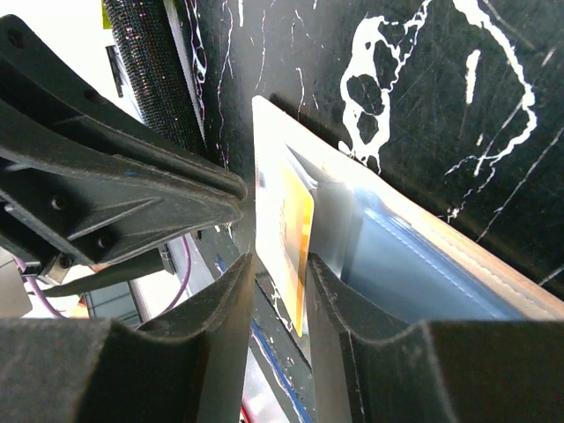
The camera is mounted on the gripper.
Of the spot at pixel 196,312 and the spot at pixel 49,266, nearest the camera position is the spot at pixel 196,312.
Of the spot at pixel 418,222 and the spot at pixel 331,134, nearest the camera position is the spot at pixel 418,222.
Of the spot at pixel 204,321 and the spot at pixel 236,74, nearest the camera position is the spot at pixel 204,321.
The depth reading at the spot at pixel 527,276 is 80 millimetres.
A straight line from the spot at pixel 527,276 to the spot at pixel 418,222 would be 30 millimetres long.
